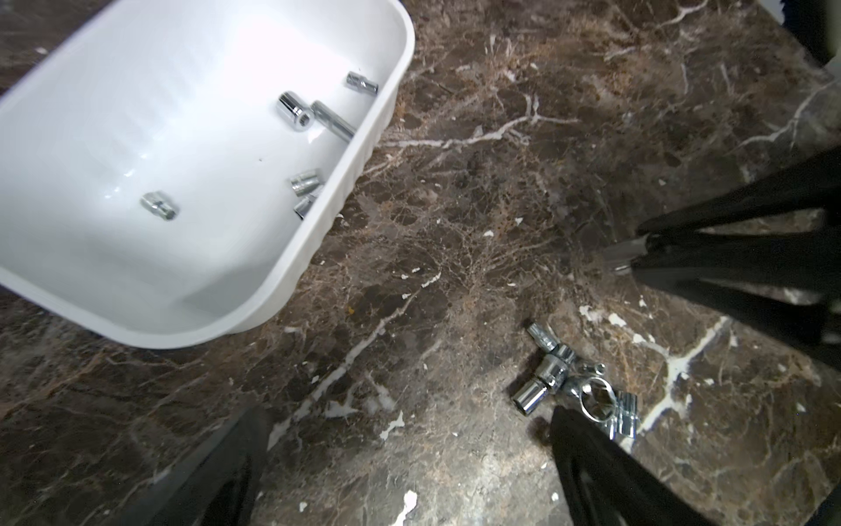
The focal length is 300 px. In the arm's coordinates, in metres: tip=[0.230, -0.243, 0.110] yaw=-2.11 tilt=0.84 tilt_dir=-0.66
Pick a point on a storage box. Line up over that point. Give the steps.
Storage box: at (137, 136)
Going straight down, the gripper lands at: (392, 398)
Error right in the image: about -0.180 m
Error up in the image: about 0.157 m
Image right, in the arm's axes = (cos(yaw), sin(yaw)) = (cos(-2.11), sin(-2.11)) = (-0.513, -0.858)
Image up, in the arm's axes = (-sin(yaw), cos(yaw)) = (0.858, -0.513)
Move = error right * image right + error up * image up = -0.180 * (-0.513, -0.858) + 0.157 * (0.858, -0.513) = (0.227, 0.074) m
Target = tip + move = (0.230, -0.243) + (0.227, 0.074) = (0.457, -0.169) m
Distance to move = sqrt(0.227^2 + 0.074^2) = 0.239 m
Lined up to begin with (within 0.02 m)? 0.239 >= 0.02, so no
